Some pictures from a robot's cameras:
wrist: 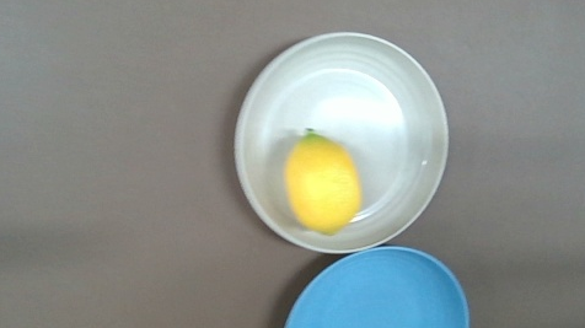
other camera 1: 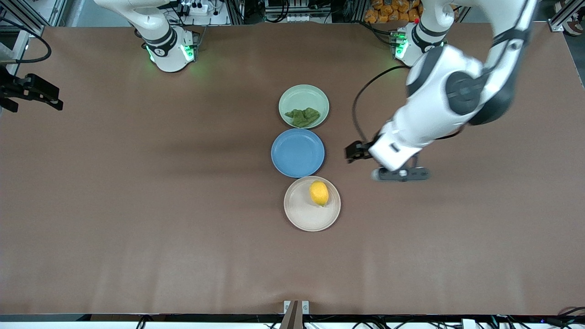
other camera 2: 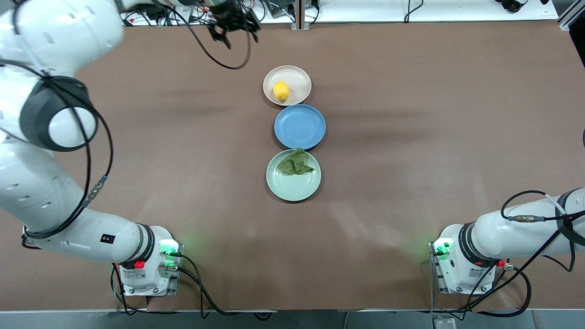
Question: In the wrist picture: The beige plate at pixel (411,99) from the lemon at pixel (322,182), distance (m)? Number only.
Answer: 0.127

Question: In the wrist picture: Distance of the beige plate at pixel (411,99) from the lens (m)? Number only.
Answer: 0.443

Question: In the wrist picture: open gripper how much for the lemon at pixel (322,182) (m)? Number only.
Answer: 0.076

